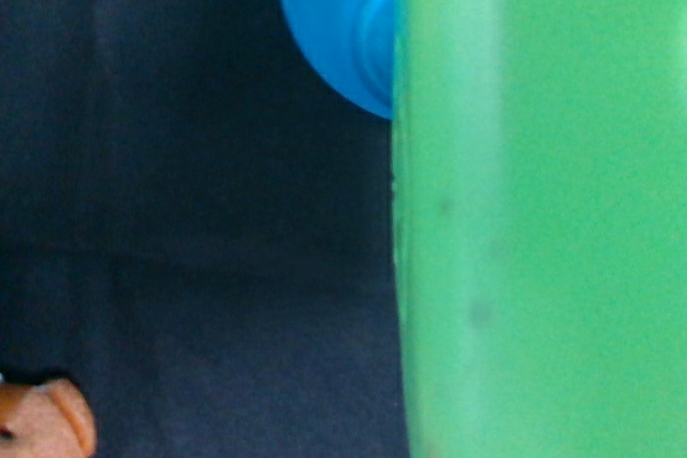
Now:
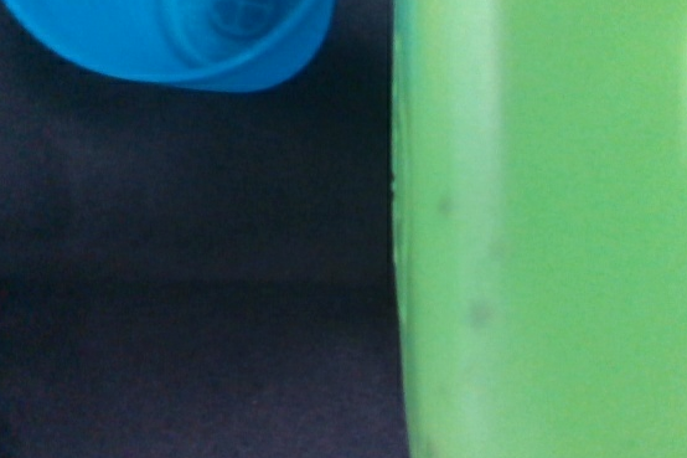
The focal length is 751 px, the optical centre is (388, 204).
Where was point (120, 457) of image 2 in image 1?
[269, 438]
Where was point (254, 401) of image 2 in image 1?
[396, 402]
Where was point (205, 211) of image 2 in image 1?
[370, 224]
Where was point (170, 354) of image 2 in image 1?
[324, 350]
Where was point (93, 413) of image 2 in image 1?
[249, 396]
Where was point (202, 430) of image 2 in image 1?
[346, 422]
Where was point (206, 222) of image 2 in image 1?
[370, 234]
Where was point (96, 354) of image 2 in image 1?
[257, 342]
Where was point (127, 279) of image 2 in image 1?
[293, 277]
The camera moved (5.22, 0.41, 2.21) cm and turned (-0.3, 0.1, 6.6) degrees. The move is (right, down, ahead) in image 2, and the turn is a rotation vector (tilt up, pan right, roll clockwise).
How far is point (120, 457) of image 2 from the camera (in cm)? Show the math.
In image 1: (269, 438)
Lens distortion: small
With the camera's turn undone = (269, 438) rotated by (0.3, -0.1, -6.6) degrees = (295, 446)
Parallax in x = 295 - 120 = 175 px
Pixels from centre = 295 - 388 = -93 px
Depth = (focal length * move right - pixels from centre * move ahead) / parallax = (751 * 5.22 - (-93) * 2.21) / 175 = (3920.22 - (-205.53)) / 175 = 4125.75 / 175 = 23.6 cm
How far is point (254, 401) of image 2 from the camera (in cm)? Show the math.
In image 1: (396, 402)
Lens distortion: small
With the camera's turn undone = (396, 402) rotated by (0.3, -0.1, -6.6) degrees = (417, 396)
Parallax in x = 417 - 254 = 163 px
Pixels from centre = 417 - 388 = 29 px
Depth = (focal length * move right - pixels from centre * move ahead) / parallax = (751 * 5.22 - 29 * 2.21) / 163 = (3920.22 - 64.09) / 163 = 3856.13 / 163 = 23.7 cm
